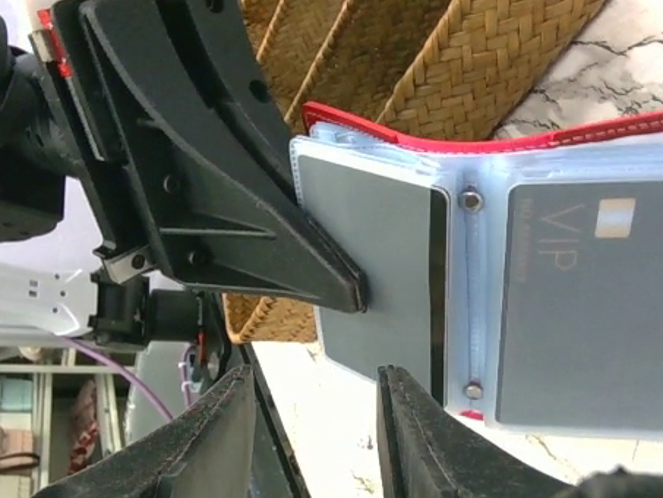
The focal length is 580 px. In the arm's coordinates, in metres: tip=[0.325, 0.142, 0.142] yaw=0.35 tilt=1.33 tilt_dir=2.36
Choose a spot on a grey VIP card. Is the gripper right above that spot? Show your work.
Grey VIP card: pixel (611, 262)
Where the gripper would land: (498, 383)
Gap right in the image: about 0.045 m
Gap up in the image: about 0.027 m
Image right, in the arm's axes = (cos(yaw), sin(yaw)) = (cos(0.35), sin(0.35)) = (0.939, 0.343)
Image up, in the arm's axes = (-sin(yaw), cos(yaw)) = (-0.343, 0.939)
Move = gap right * image right + gap up * image up = 0.045 * (0.939, 0.343) + 0.027 * (-0.343, 0.939) = (0.033, 0.041) m
Target = tip + move = (0.325, 0.142) + (0.033, 0.041) = (0.358, 0.183) m
Distance to move = sqrt(0.033^2 + 0.041^2) = 0.053 m
Lined up (within 0.02 m)? 0.053 >= 0.02, so no
